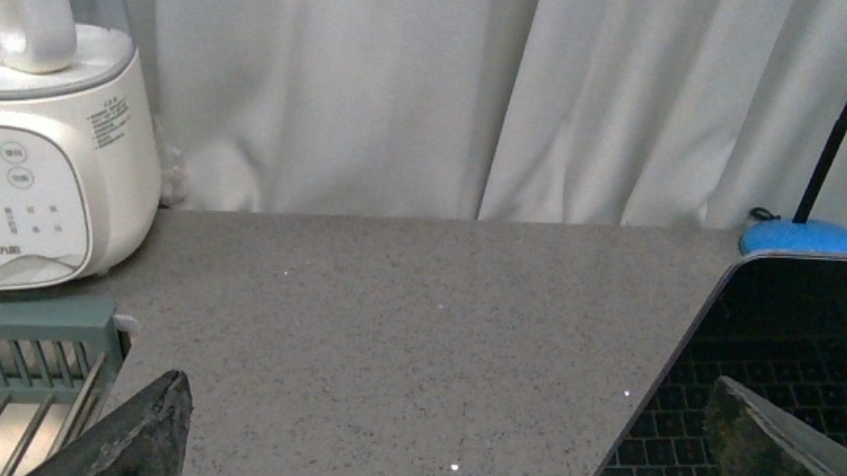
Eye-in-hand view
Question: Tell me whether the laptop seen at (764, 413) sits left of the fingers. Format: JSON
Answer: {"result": false}

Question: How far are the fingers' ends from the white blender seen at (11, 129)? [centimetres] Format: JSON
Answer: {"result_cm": 43.2}

